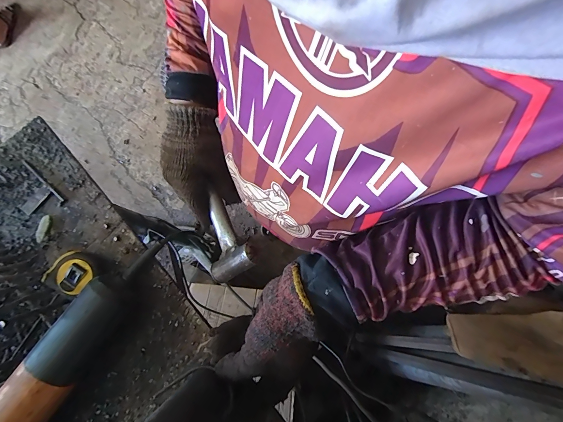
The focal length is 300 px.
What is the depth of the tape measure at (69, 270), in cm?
36.8
